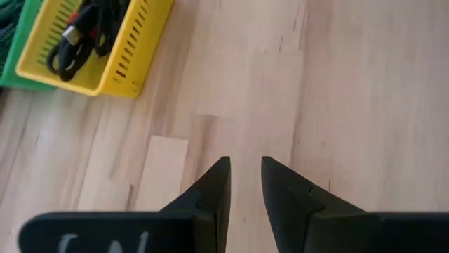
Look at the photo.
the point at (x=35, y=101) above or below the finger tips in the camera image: Above
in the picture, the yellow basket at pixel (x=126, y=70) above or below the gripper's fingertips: Above
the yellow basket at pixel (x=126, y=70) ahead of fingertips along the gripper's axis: 11.6 cm
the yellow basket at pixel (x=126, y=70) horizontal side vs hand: Left
